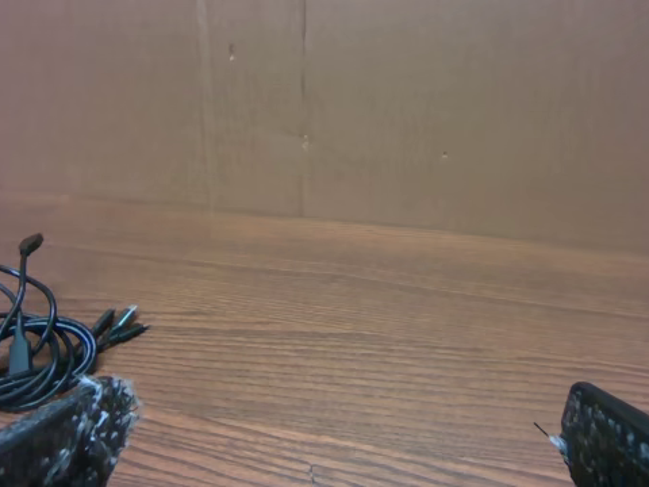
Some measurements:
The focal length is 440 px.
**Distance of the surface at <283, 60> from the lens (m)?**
0.57

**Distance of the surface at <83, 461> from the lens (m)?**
0.08

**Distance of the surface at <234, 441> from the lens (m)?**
0.30

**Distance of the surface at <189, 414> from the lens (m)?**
0.33

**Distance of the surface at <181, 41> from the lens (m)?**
0.59

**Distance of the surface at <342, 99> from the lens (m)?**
0.58

